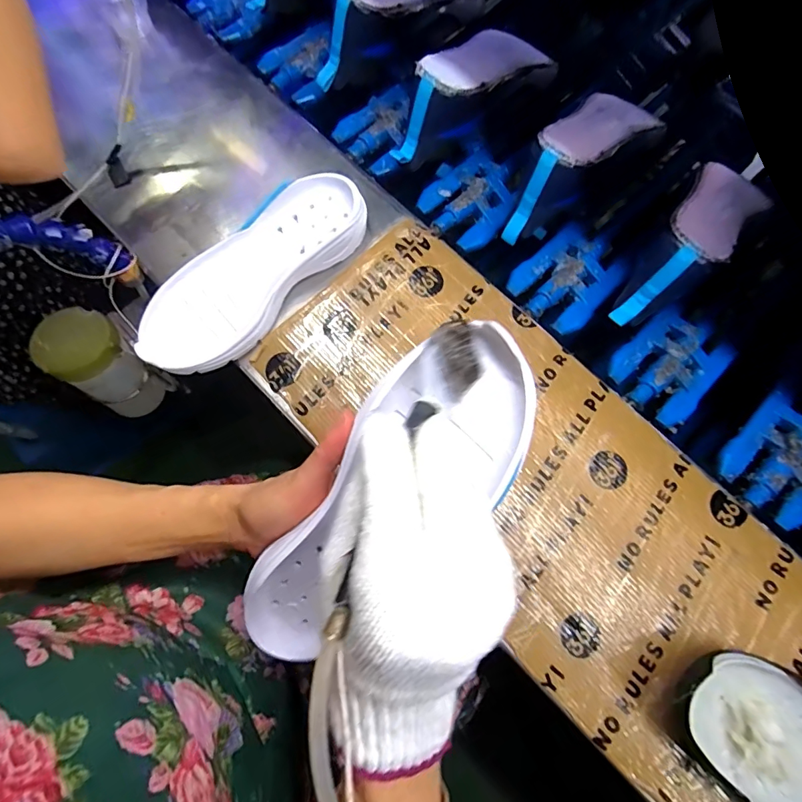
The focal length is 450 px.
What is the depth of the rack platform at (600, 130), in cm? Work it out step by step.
Edges: (538, 139), (663, 123)
True size ≈ 13.0 cm
Apparent size = √((663 − 538)² + (139 − 123)²) = 126 px
Depth = focal length × true size / apparent size = 450 × 13.0 / 126 = 46.4 cm
